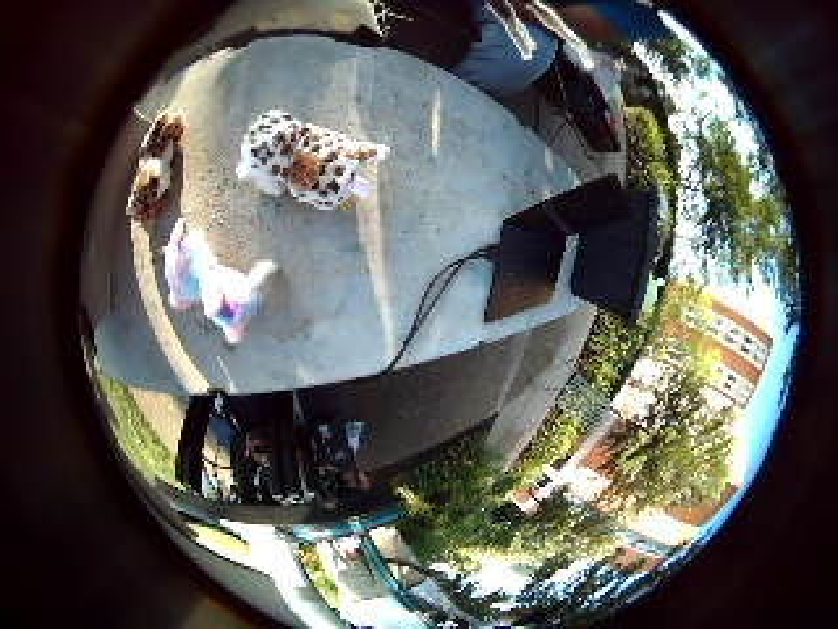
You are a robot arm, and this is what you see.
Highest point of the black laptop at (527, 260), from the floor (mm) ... 196
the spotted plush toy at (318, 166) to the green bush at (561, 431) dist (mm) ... 5591
